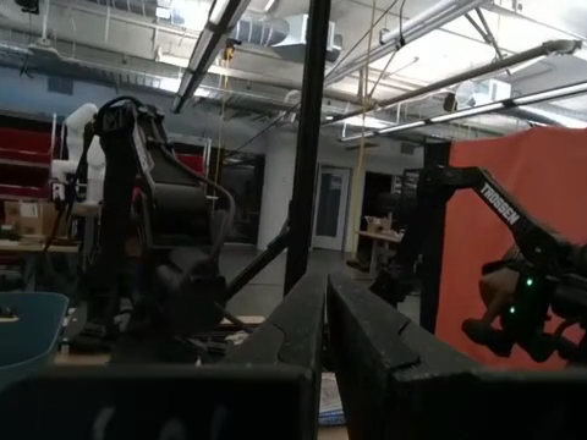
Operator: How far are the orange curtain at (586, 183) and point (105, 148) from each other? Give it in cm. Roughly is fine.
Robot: 231
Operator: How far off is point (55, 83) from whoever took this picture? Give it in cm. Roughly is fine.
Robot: 454
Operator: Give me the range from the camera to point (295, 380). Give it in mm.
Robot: 35
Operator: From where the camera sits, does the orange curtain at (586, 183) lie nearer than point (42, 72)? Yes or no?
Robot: yes
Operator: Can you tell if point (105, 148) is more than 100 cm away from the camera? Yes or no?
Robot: no
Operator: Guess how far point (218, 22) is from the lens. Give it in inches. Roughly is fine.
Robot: 126
